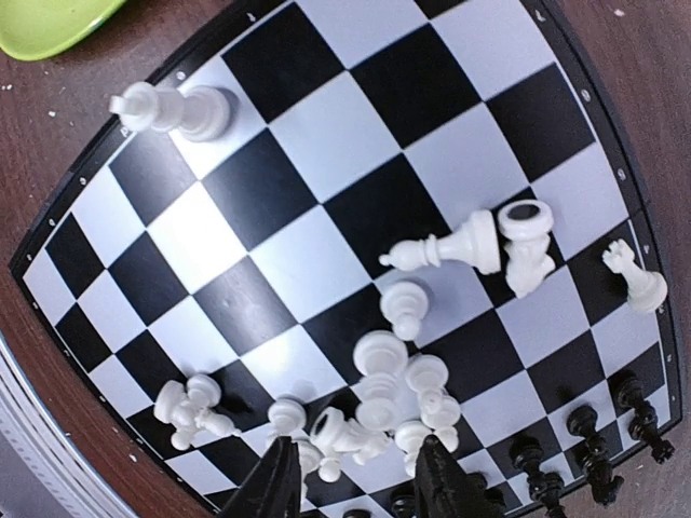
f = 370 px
Out of the spot at pixel x=632, y=283 and the spot at pixel x=42, y=384, the one further from the camera is the spot at pixel x=42, y=384.
For the spot at pixel x=397, y=151 versus the spot at pixel x=236, y=339, closer to the camera is the spot at pixel x=397, y=151.
Looking through the camera, the spot at pixel x=516, y=380 is about 5.2 in away.
From the lens, the spot at pixel x=634, y=384 is about 4.8 in away.
Measured point to point, the spot at pixel x=632, y=283 and the spot at pixel x=42, y=384 are 13.6 in apart.
From the look of it, the spot at pixel x=566, y=291 is 4.7 in from the camera.
The spot at pixel x=634, y=384 and the spot at pixel x=397, y=151 are 5.7 in apart.
Measured point to point, the spot at pixel x=516, y=380 and the spot at pixel x=236, y=339 are 4.4 in apart.
